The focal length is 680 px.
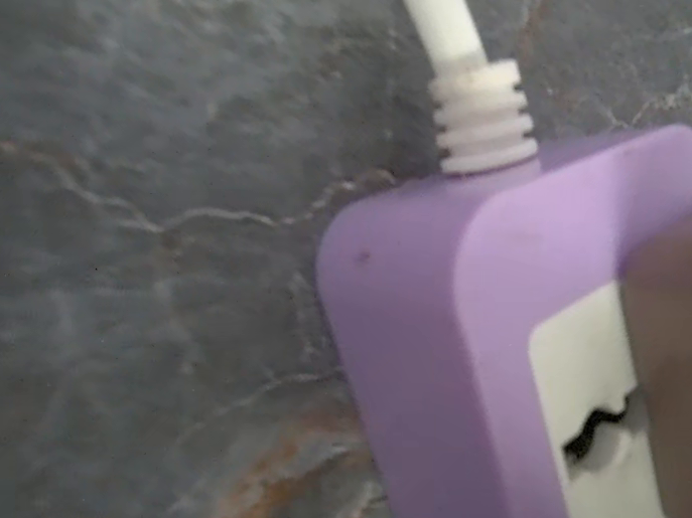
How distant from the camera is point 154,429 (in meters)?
0.09

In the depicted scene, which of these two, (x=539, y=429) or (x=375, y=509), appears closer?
(x=539, y=429)

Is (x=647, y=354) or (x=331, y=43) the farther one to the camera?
(x=331, y=43)

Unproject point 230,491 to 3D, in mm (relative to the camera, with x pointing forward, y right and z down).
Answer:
(89, -13, 27)

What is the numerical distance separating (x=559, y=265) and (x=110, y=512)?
5.6 centimetres

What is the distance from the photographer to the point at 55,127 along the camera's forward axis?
0.270ft

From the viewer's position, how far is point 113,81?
0.09 metres

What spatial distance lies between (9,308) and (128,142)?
0.065 feet

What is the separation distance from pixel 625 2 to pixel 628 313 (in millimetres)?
71

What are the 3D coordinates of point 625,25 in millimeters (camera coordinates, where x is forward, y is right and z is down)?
(122, 52, -41)

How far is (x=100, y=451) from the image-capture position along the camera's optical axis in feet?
0.27

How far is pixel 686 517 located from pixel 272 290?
2.34 inches

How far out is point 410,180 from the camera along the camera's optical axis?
99 mm

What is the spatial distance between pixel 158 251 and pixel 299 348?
0.02 meters

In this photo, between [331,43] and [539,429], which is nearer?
[539,429]

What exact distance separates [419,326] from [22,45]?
0.153ft

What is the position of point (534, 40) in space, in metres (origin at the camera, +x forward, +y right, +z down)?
(0.112, 0.031, -0.034)

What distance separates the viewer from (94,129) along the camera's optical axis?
0.08 metres

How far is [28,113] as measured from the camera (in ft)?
0.27

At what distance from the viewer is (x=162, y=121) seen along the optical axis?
0.09 metres

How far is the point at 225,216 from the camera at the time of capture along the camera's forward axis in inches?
3.53
